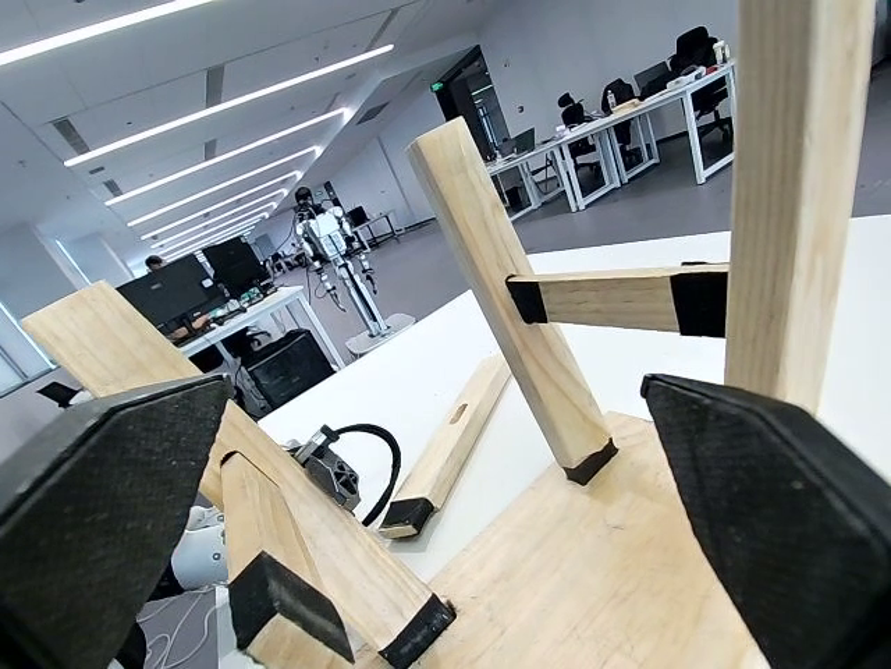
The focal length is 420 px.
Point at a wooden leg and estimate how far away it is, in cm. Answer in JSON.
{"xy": [447, 160], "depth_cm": 22.5}
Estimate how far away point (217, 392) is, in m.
0.093
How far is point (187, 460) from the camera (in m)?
0.082
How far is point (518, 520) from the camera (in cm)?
27.9
